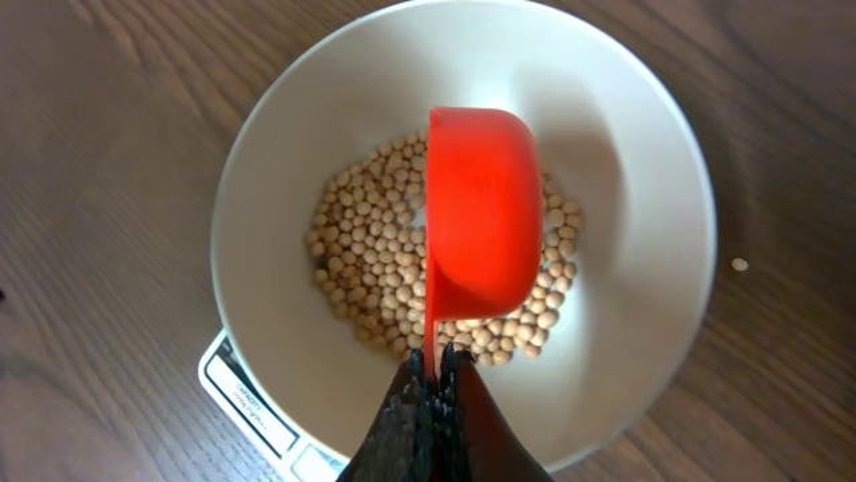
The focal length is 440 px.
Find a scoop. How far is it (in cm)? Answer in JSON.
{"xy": [483, 181], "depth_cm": 9.6}
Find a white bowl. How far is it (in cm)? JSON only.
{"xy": [510, 55], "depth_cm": 16.9}
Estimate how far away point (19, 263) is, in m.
0.30
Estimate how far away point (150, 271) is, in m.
0.28
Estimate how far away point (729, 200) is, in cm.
22.5
